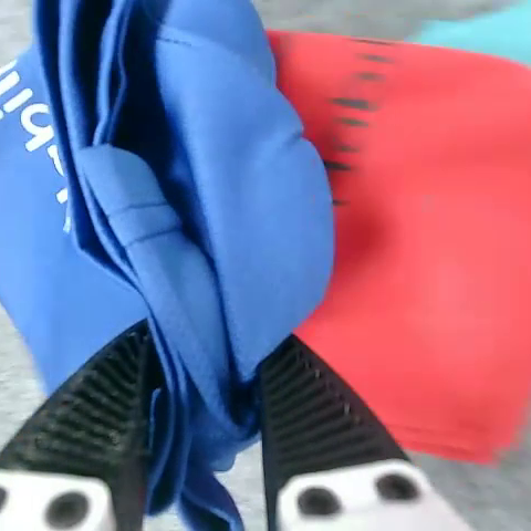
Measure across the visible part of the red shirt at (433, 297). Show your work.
Actual span ~ 15.0 cm
Endpoints: (433, 48), (433, 454)
Span in the image = 454 - 48 = 406 px
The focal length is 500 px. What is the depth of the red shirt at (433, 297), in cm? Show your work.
Depth = focal length * actual span / span in the image = 500 * 15.0 / 406 = 18.5 cm
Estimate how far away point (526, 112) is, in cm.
16.1
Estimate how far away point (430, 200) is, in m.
0.175
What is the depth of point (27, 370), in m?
0.244
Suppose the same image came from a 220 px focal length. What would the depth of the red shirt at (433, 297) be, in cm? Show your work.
Depth = focal length * actual span / span in the image = 220 * 15.0 / 406 = 8.1 cm
